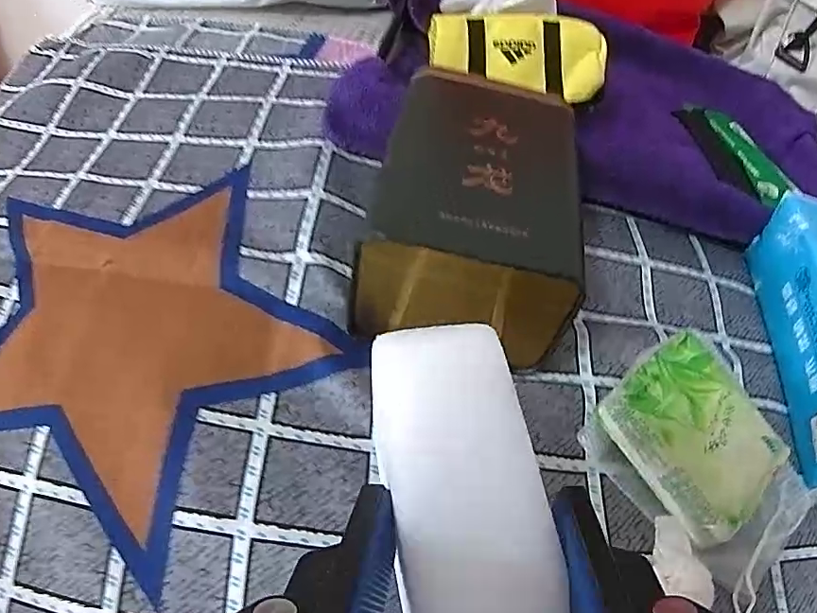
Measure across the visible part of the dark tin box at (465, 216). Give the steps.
Physical span ~ 7.4 cm
Edges: (374, 196), (582, 243)
Span in pixels = sqrt((582 - 374)**2 + (243 - 196)**2) = 213 px
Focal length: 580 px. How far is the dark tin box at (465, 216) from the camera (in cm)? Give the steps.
Distance from the camera = focal length * physical span / span in pixels = 580 * 7.4 / 213 = 20.2 cm
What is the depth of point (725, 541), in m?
0.199
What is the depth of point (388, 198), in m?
0.192
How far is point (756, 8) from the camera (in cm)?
40.4
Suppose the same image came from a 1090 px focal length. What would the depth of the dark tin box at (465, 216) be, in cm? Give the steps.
Distance from the camera = focal length * physical span / span in pixels = 1090 * 7.4 / 213 = 37.9 cm
